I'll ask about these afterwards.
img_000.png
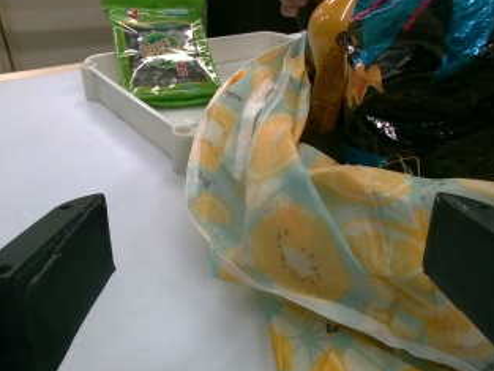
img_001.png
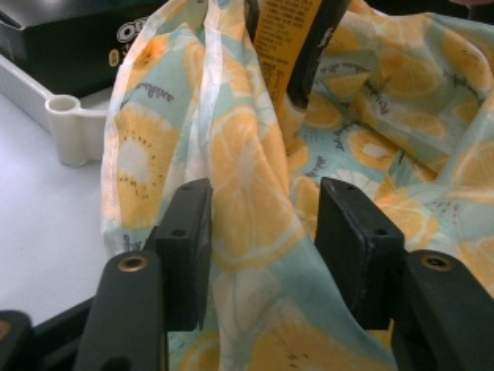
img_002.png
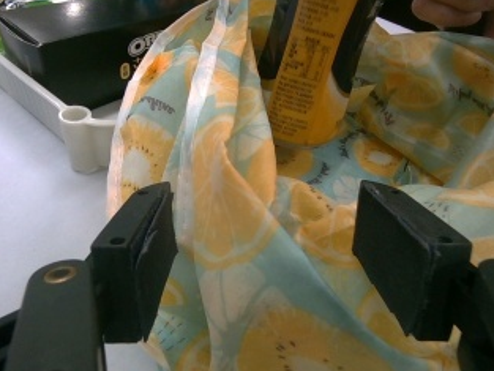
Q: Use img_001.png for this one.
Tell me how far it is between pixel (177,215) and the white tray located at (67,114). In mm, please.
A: About 121 mm.
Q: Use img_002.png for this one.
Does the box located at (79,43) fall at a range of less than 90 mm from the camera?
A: no
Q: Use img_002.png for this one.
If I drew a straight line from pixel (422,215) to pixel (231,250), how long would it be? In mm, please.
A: Looks like 49 mm.
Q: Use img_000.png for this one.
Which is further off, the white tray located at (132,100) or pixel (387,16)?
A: The white tray located at (132,100), by depth.
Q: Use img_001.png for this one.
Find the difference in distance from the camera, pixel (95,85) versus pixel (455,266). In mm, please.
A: 159 mm more distance.
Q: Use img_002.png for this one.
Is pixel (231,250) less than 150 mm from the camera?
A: yes
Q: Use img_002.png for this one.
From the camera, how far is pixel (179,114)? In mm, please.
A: Depth: 139 mm.
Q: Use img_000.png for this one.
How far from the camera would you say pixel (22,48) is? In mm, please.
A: Roughly 1359 mm from the viewpoint.
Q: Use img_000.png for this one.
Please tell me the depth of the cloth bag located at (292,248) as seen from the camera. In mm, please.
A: Around 152 mm.
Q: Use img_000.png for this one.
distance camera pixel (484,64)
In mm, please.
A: Somewhere near 136 mm.
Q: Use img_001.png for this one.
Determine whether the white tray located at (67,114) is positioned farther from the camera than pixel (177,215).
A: yes
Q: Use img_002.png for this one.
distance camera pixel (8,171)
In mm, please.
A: About 192 mm.
